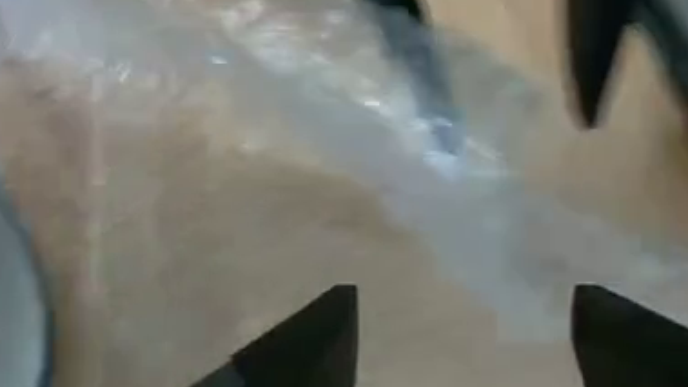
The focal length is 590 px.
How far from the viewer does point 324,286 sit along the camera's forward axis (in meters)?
0.176

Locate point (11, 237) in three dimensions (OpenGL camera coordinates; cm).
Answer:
(-10.2, -1.4, -19.3)

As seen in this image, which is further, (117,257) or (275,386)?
(117,257)

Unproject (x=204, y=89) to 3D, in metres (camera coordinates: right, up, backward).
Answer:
(-0.049, 0.037, -0.218)

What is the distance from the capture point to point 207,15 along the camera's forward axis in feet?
0.780

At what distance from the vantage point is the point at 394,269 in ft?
0.579

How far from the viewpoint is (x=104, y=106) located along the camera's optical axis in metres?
0.218

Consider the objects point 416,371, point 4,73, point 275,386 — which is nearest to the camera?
point 275,386

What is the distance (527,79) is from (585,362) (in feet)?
0.455

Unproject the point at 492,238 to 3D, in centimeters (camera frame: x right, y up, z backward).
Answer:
(4.7, -1.4, -17.9)

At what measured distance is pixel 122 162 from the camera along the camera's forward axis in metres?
0.204

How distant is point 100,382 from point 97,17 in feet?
0.473

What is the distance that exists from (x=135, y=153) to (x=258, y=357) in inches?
5.78

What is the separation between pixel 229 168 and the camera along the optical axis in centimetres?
20.0

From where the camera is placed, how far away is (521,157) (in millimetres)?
194

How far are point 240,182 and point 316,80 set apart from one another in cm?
4.9

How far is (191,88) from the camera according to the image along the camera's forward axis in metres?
0.219

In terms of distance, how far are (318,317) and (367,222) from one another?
97mm

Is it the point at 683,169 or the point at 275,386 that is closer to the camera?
the point at 275,386

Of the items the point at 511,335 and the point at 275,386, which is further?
the point at 511,335

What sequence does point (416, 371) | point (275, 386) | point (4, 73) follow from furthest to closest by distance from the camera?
point (4, 73) → point (416, 371) → point (275, 386)

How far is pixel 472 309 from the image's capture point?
168 millimetres

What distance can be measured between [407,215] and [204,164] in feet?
0.229
